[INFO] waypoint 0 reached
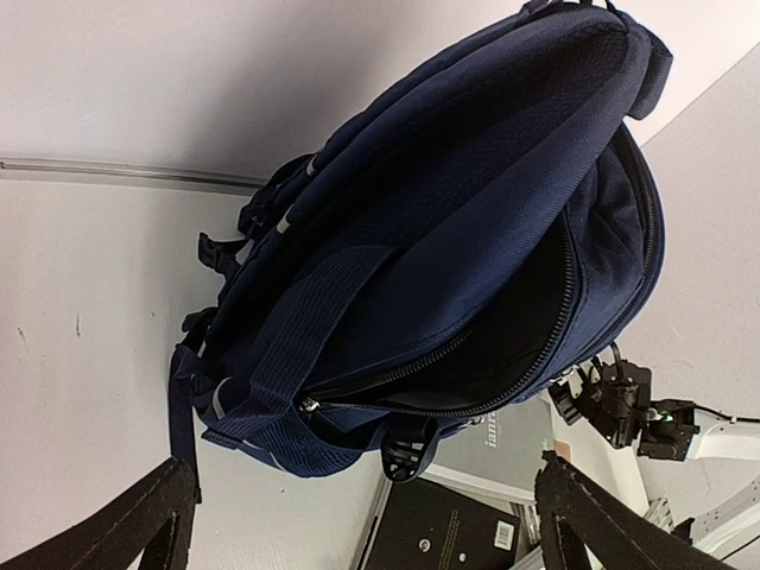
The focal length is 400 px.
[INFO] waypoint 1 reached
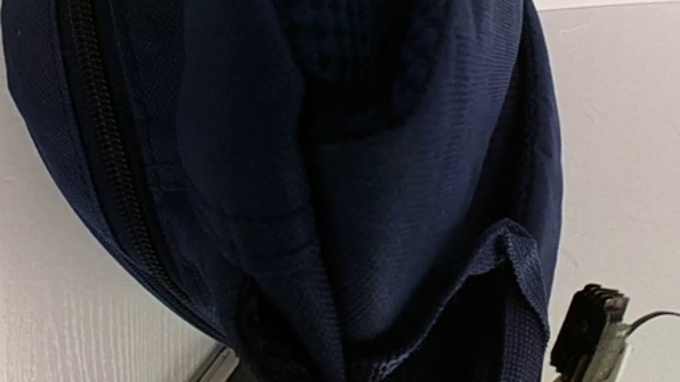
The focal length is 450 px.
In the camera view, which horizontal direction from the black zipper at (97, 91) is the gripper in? right
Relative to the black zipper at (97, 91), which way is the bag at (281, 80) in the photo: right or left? right
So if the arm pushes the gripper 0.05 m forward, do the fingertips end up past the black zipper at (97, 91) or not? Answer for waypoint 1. Yes
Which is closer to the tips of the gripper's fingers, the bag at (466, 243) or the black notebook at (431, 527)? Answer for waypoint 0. bag
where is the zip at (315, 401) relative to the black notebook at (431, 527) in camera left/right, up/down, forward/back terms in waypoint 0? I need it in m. left by 0.097 / up by 0.221 / back by 0.198
